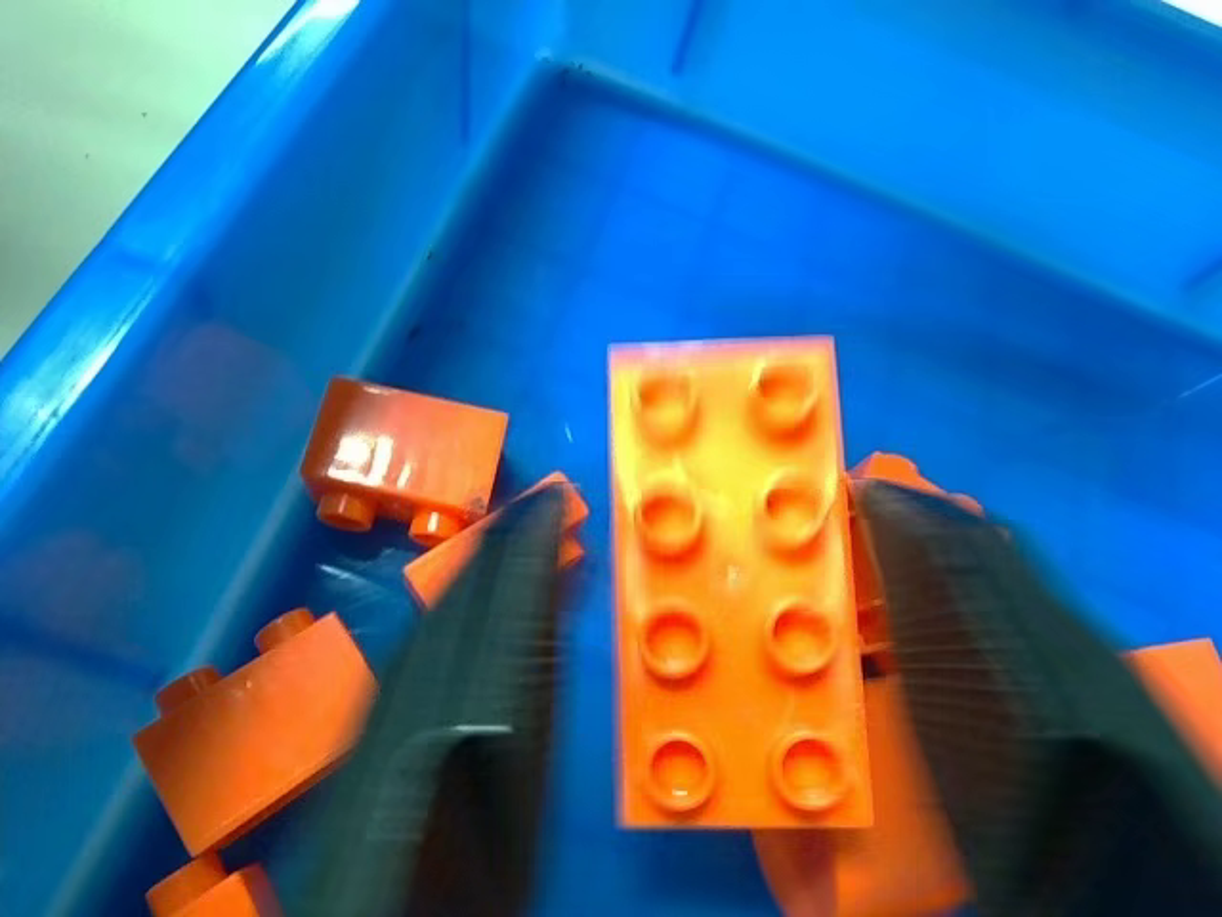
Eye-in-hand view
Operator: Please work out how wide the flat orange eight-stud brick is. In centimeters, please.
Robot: 3.0
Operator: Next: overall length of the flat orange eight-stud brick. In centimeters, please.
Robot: 6.2
